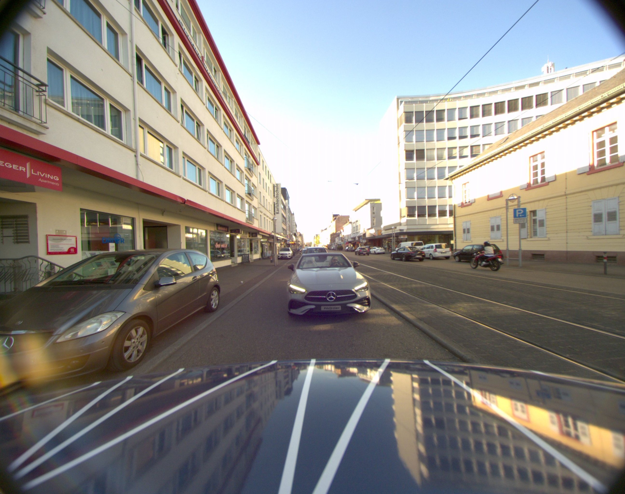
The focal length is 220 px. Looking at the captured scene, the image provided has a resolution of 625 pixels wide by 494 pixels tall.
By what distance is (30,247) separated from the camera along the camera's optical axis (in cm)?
519

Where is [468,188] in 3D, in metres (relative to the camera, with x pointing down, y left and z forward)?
(-6.30, -16.01, 22.67)

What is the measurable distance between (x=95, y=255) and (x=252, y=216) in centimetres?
1929

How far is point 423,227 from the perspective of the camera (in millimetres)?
37304

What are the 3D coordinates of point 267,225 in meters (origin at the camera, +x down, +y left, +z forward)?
(-3.78, 7.42, 35.08)

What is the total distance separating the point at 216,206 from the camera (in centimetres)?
1578

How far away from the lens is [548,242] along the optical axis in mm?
15141

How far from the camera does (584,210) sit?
13094 millimetres

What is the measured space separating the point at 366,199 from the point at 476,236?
42242mm

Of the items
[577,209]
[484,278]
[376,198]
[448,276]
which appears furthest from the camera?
[376,198]

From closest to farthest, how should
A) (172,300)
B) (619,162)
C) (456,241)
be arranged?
(172,300)
(619,162)
(456,241)

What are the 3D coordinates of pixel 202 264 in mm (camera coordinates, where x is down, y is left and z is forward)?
(376, 2743, 5411)

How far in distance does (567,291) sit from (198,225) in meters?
16.3

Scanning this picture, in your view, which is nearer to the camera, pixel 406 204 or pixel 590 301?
pixel 590 301

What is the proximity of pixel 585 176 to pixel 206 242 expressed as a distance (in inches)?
923

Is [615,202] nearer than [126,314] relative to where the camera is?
No

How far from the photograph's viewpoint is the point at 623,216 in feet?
37.7

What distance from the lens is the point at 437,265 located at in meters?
16.6

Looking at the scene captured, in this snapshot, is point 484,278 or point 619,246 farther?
point 619,246

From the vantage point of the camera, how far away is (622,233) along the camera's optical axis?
1154cm

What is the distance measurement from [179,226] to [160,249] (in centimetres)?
228

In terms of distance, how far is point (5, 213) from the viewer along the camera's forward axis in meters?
5.14

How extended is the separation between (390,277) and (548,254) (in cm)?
1311
